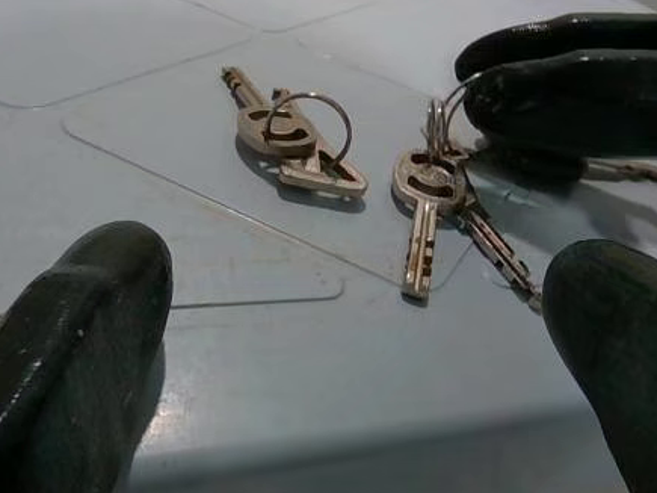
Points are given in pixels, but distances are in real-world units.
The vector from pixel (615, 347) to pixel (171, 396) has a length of 3 inches.
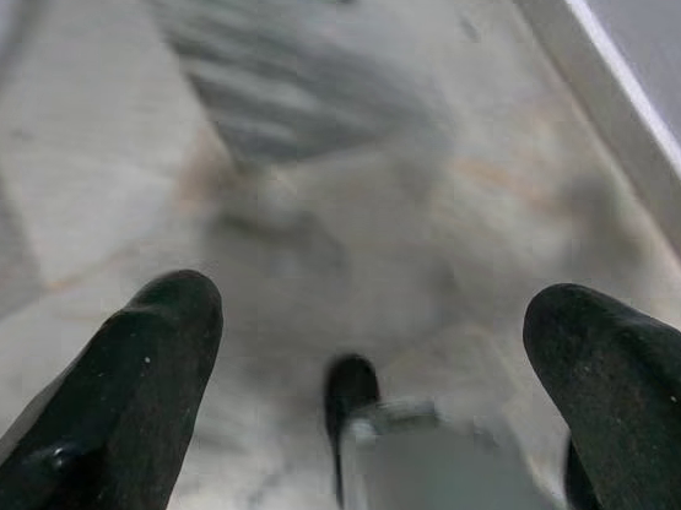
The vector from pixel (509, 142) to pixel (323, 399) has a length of 16 inches.
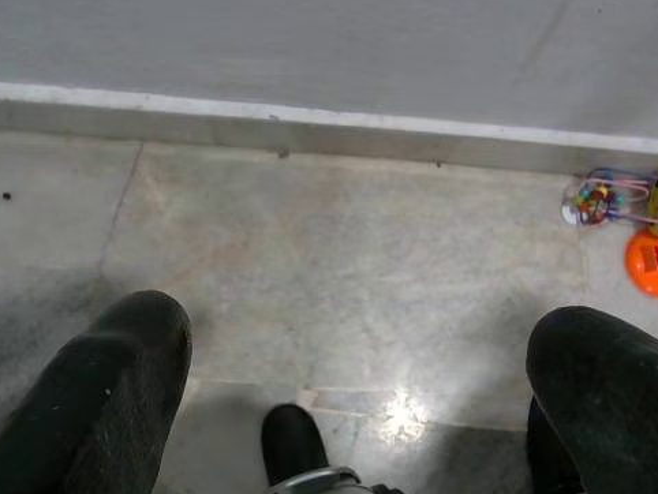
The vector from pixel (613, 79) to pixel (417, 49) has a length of 8 inches.
